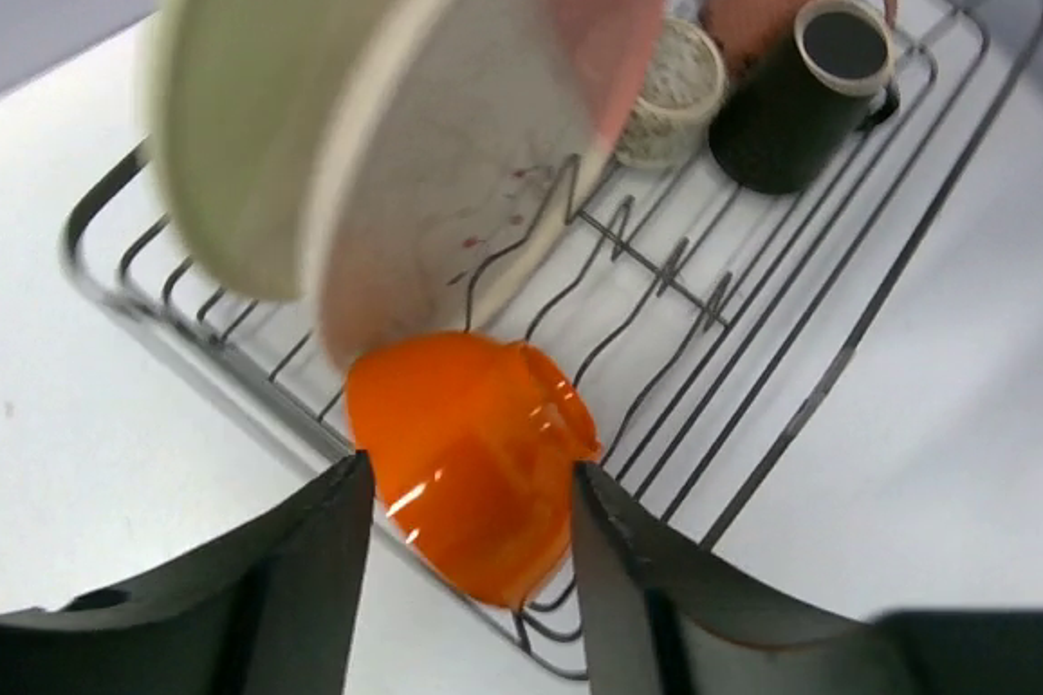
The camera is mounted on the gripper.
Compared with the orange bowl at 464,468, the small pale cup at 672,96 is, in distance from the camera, farther.
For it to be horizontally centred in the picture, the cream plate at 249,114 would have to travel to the right.
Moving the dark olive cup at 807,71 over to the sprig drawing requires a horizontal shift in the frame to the left.
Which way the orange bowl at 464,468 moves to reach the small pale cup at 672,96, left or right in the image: right.
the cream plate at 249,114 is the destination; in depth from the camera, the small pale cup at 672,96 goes closer
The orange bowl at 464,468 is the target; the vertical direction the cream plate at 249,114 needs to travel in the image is down.
